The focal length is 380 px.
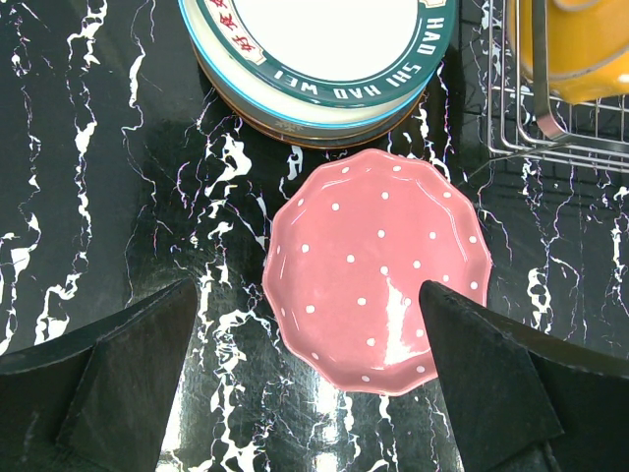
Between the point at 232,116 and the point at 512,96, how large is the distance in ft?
0.938

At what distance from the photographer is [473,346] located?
10.2 cm

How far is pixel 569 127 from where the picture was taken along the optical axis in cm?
40.0

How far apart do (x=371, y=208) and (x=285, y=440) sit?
0.682 feet

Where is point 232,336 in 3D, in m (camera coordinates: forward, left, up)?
(0.322, 0.070, -0.082)

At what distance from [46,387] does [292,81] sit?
24.2cm

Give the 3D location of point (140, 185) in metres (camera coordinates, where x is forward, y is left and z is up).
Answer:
(0.321, 0.148, 0.046)

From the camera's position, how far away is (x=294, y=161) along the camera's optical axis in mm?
347

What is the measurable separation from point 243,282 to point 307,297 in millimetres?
61

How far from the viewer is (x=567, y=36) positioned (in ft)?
0.878

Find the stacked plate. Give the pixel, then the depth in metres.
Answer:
(324, 26), 0.282 metres

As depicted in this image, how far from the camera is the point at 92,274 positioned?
308 millimetres

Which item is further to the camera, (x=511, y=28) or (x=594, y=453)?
(x=511, y=28)

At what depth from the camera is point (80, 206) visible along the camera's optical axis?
0.311m

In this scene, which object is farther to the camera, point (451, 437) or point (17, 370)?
point (451, 437)

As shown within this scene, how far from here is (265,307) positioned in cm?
32.9

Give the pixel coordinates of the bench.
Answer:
(88, 197)

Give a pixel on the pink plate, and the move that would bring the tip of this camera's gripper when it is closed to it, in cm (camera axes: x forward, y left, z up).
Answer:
(378, 265), offset (17.2, -5.5, -0.3)

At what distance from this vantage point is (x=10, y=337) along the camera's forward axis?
293mm

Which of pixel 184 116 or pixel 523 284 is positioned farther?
pixel 523 284
